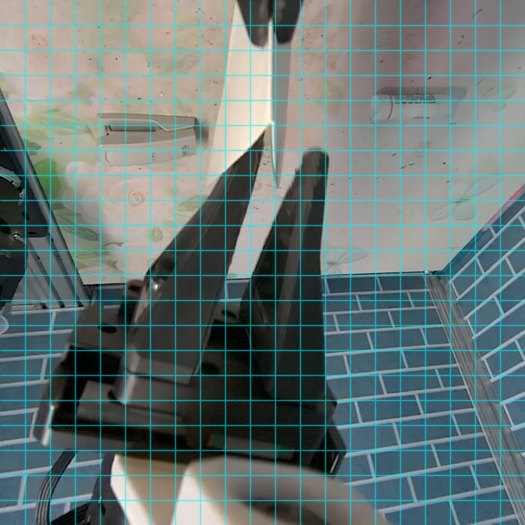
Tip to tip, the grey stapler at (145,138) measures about 10.4 cm.
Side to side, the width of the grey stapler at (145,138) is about 5.2 cm.
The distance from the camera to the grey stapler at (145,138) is 41.2 cm.
